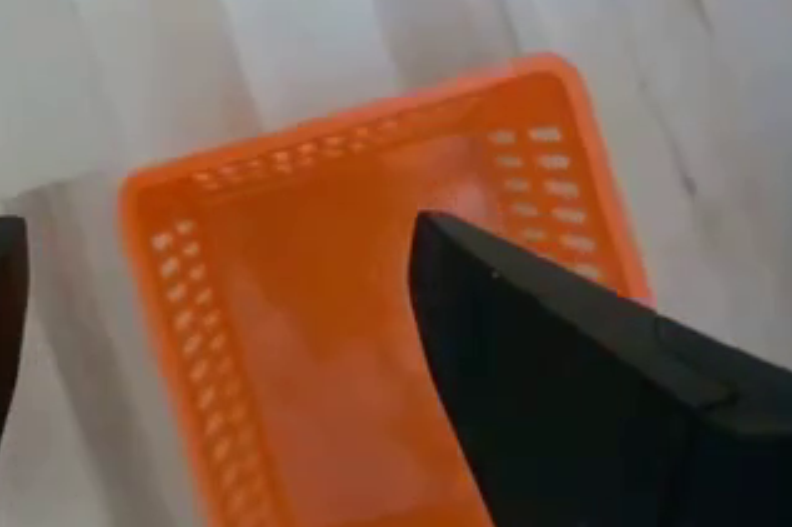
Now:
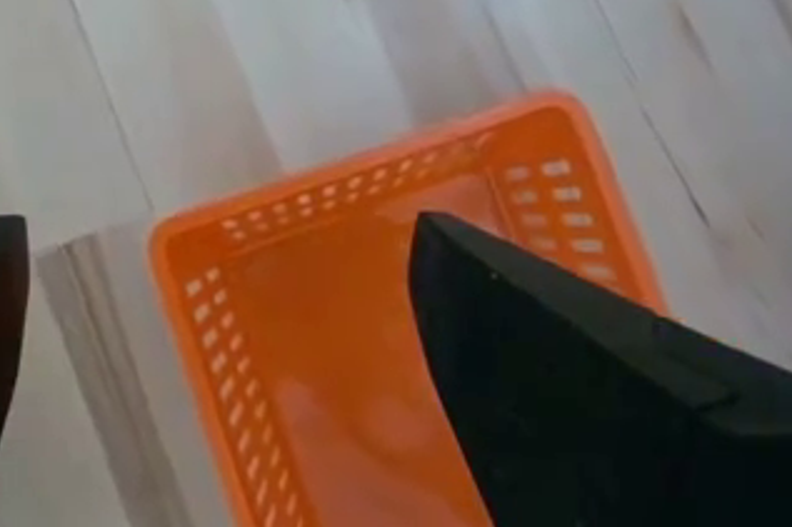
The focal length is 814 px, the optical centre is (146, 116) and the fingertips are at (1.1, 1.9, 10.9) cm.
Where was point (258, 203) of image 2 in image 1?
[233, 158]
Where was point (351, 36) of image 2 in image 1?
out of view
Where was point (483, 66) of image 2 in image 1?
[477, 22]
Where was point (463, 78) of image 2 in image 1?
[454, 34]
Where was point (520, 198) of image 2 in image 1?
[505, 162]
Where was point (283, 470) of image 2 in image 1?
[246, 425]
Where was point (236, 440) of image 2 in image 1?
[198, 398]
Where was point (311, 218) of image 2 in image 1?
[288, 173]
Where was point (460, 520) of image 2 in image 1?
[428, 474]
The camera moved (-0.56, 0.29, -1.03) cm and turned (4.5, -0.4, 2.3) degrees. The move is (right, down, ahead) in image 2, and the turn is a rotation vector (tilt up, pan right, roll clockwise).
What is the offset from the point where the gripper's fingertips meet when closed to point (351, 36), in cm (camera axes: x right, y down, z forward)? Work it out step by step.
Same point in image 1: out of view, so can't triangulate
Depth by eye ≈ 25.7 cm
Right of the camera = (x − centre x) × depth / focal length = (351 − 146) × 25.7 / 814 = 6.5 cm
Down from the camera = (y − centre y) × depth / focal length = (36 − 116) × 25.7 / 814 = -2.5 cm
From the fingertips = (right, down, depth) − fingertips = (6.5, -2.5, 25.7) − (1.1, 1.9, 10.9) = (5.4, -4.4, 14.8) cm
Is that point where the fingertips would close? no
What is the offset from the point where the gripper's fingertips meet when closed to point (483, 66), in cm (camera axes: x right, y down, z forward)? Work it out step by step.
Same point in image 1: (477, 22)
Lens distortion: small
Without the rotation = (477, 22) rotated by (-4.5, 0.4, -2.3) degrees = (479, 73)
Parallax in y = 73 − 66 = 7 px, too small to triangulate
Depth by eye ≈ 25.1 cm
Right of the camera = (x − centre x) × depth / focal length = (483 − 146) × 25.1 / 814 = 10.4 cm
Down from the camera = (y − centre y) × depth / focal length = (66 − 116) × 25.1 / 814 = -1.5 cm
From the fingertips = (right, down, depth) − fingertips = (10.4, -1.5, 25.1) − (1.1, 1.9, 10.9) = (9.3, -3.4, 14.2) cm
Is that point where the fingertips would close? no
